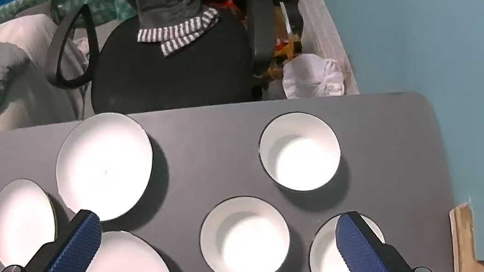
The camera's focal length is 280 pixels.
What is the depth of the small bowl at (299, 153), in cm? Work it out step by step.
Real size ≈ 10.9 cm
Opposite edges: (290, 189), (309, 114)
Apparent size = √((309 - 290)² + (189 - 114)²) = 77 px
Distance = focal length · real size / apparent size = 280 · 10.9 / 77 = 39.6 cm
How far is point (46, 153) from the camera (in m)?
0.448
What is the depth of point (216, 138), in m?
0.431
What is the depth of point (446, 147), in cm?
37.9
